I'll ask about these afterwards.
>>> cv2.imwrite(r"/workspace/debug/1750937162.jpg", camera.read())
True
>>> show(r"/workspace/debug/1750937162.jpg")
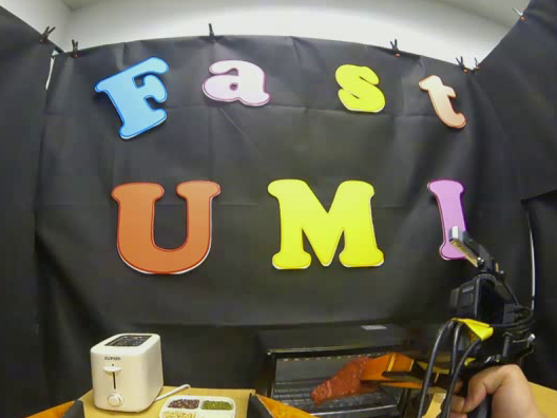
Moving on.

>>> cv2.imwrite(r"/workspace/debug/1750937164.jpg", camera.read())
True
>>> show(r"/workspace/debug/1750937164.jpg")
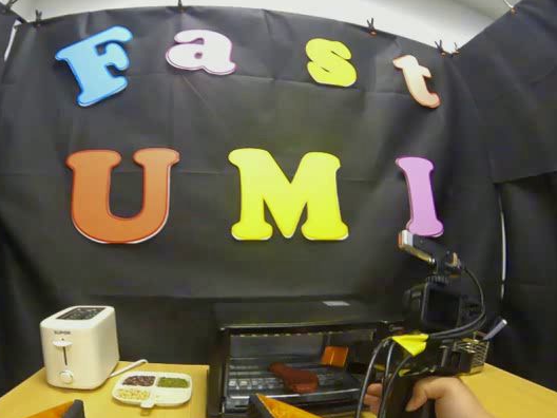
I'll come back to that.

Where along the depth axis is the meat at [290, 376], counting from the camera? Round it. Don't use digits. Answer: Fifty-five centimetres
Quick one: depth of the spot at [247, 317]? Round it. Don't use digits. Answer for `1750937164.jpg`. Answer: Fifty-two centimetres
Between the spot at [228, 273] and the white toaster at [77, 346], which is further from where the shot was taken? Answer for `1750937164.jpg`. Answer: The spot at [228, 273]
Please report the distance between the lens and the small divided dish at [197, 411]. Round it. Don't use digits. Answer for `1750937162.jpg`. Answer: Fifty-two centimetres
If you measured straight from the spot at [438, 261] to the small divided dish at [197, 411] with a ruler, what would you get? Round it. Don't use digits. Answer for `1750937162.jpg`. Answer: Eighty-four centimetres
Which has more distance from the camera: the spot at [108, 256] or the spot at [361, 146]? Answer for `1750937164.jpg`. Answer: The spot at [361, 146]
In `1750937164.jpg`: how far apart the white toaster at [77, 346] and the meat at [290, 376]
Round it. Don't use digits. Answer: Forty centimetres
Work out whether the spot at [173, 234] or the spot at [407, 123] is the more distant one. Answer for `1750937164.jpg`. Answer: The spot at [407, 123]
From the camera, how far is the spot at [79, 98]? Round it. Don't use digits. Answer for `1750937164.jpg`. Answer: Eighty-five centimetres
